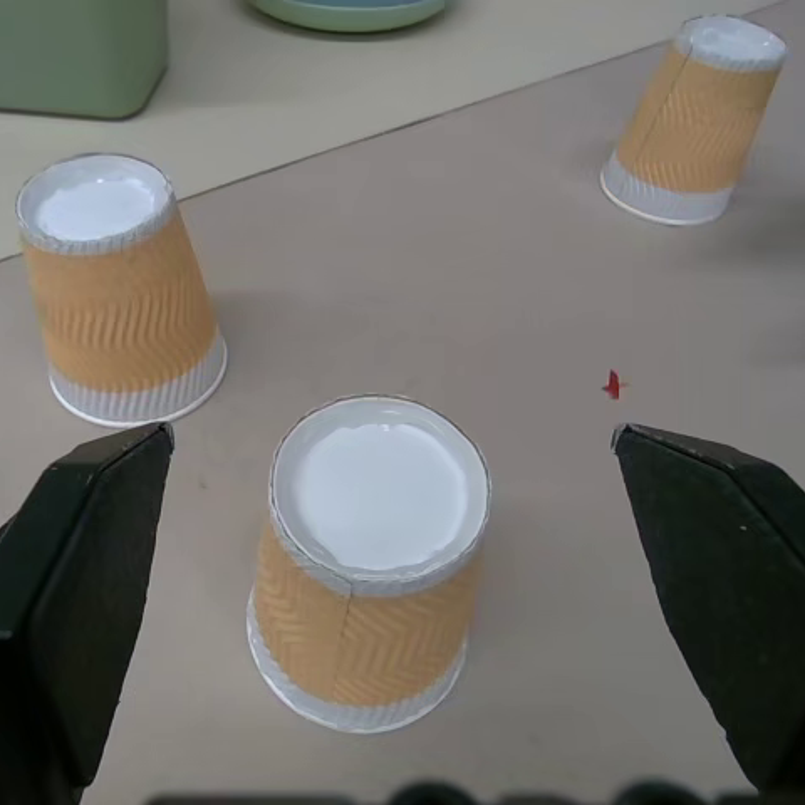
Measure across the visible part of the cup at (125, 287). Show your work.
True size ≈ 6.0 cm
Opposite edges: (36, 306), (200, 272)
Apparent size = √((200 - 36)² + (306 - 272)²) = 167 px
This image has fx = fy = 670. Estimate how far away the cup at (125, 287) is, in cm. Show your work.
Depth = focal length · true size / apparent size = 670 · 6.0 / 167 = 24.1 cm
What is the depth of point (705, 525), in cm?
8.0
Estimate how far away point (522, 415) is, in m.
0.272
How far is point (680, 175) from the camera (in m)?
0.347
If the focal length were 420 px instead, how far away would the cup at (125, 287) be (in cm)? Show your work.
Depth = focal length · true size / apparent size = 420 · 6.0 / 167 = 15.1 cm
